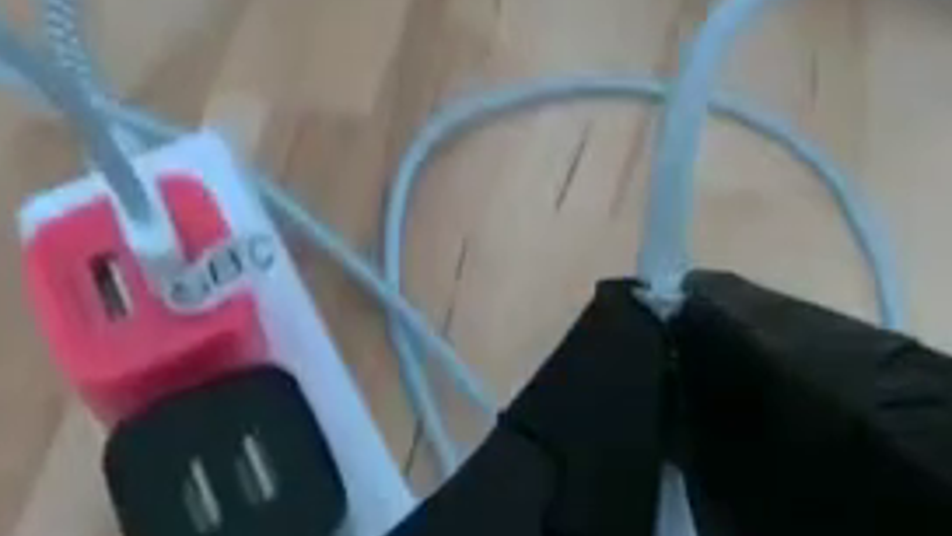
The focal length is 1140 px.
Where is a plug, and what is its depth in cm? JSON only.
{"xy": [225, 481], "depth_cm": 17.1}
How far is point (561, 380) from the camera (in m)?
0.080
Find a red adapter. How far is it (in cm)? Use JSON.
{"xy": [138, 348], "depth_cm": 18.3}
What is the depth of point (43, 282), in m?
0.189
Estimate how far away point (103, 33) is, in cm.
31.4
